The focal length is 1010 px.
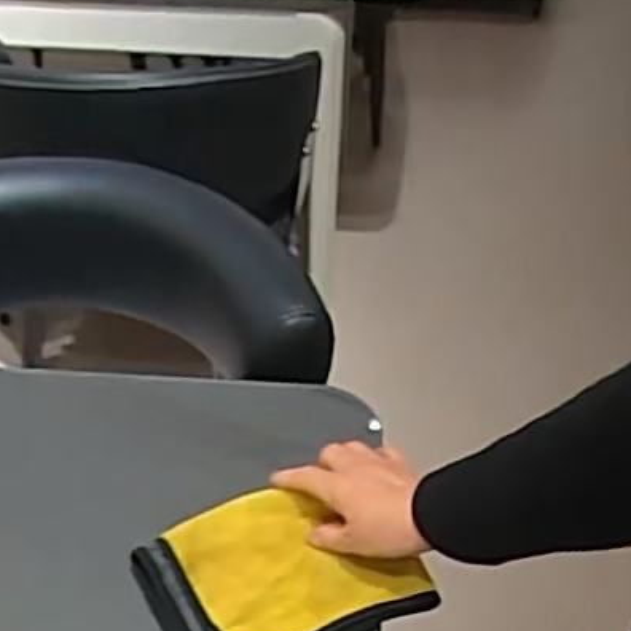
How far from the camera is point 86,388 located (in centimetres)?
83.7

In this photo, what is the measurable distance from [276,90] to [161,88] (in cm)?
20.4

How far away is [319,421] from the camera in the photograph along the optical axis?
2.711ft

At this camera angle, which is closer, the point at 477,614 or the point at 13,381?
the point at 13,381

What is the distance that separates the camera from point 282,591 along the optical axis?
0.690 m

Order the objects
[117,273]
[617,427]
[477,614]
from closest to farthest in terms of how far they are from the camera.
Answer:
1. [617,427]
2. [117,273]
3. [477,614]

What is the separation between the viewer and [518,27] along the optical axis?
2558 millimetres

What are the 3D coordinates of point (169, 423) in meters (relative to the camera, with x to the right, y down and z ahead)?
(-0.121, 0.089, 0.830)

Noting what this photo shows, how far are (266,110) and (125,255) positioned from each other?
1.502ft

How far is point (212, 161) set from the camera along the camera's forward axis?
4.583ft

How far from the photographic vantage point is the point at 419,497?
661mm

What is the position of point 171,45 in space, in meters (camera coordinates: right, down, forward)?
(-0.222, -0.414, 1.574)

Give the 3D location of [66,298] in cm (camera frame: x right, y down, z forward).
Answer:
(-25.3, -1.7, 102.2)

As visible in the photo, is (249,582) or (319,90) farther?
(319,90)

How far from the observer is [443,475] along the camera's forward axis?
2.152 feet

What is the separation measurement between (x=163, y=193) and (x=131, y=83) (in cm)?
29.0

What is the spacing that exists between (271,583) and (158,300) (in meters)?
0.398

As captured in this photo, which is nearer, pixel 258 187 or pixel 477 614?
pixel 477 614

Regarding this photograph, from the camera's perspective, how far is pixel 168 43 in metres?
1.574

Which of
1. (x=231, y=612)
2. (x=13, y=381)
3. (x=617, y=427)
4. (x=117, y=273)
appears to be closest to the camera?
(x=617, y=427)

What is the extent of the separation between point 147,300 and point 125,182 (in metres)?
0.119

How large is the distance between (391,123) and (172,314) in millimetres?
1530

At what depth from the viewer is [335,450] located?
2.400 ft
